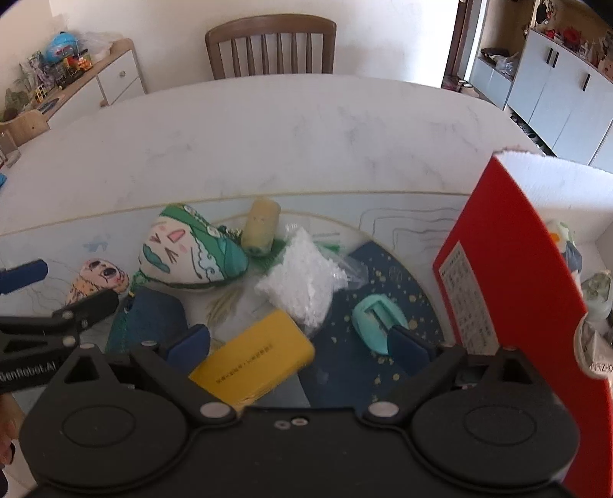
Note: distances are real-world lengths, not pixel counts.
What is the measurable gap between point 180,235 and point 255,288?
61 millimetres

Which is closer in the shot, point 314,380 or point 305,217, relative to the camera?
point 314,380

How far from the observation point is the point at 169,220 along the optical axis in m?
0.181

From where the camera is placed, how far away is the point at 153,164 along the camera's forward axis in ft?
0.935

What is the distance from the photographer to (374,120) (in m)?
0.322

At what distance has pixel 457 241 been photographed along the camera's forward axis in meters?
0.166

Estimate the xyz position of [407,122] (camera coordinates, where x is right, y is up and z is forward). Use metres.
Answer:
(0.140, 0.181, 0.322)

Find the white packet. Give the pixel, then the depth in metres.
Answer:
(301, 278), 0.178 metres

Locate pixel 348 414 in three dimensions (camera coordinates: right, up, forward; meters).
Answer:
(0.011, -0.034, 0.056)

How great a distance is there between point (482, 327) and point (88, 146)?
20.76 inches

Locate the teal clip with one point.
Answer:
(373, 320)

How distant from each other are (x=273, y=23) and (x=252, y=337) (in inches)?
40.85

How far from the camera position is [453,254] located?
17.3 cm

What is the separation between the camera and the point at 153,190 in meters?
0.260

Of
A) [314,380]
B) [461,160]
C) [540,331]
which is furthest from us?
[461,160]

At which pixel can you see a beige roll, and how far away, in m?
(261, 228), 0.204 m

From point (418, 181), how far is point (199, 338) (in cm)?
24.6

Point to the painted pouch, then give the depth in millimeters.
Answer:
(188, 251), 172 millimeters

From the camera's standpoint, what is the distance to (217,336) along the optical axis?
0.596 feet

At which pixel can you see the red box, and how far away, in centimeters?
(509, 276), 11.8 centimeters

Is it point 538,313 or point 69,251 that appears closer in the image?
point 538,313

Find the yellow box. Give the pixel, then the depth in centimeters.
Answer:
(255, 358), 14.1 centimeters

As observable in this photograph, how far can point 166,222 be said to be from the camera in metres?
0.180
